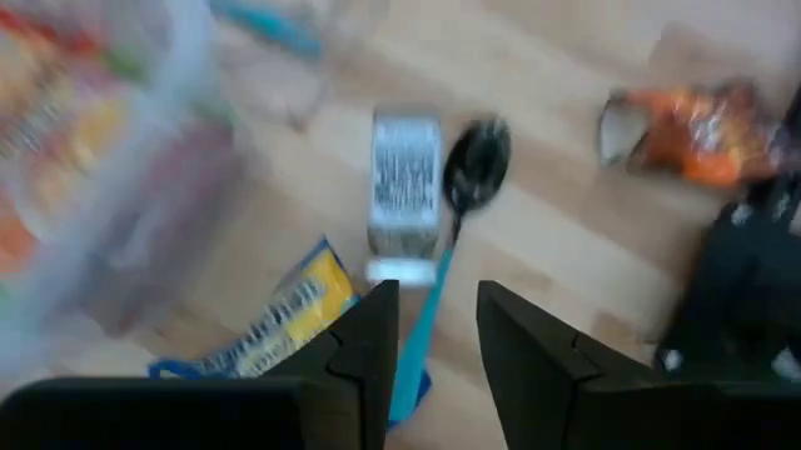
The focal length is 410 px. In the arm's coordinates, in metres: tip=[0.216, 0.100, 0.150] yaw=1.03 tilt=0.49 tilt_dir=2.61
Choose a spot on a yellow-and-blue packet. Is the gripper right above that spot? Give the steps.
Yellow-and-blue packet: pixel (316, 295)
Going straight down, the gripper lands at: (420, 287)
Error right in the picture ≈ -0.062 m
Error up in the picture ≈ -0.004 m
Picture right, in the arm's axes = (cos(yaw), sin(yaw)) = (cos(1.03), sin(1.03)) = (0.515, 0.857)
Picture up, in the arm's axes = (-sin(yaw), cos(yaw)) = (-0.857, 0.515)
Move = error right · picture right + error up · picture up = -0.062 · (0.515, 0.857) + (-0.004) · (-0.857, 0.515) = (-0.029, -0.055) m
Goal = tip + move = (0.216, 0.100) + (-0.029, -0.055) = (0.187, 0.045) m
Distance to move = √((-0.029)² + (-0.055)²) = 0.062 m
Lined up (within 0.02 m)? 0.062 ≥ 0.02, so no
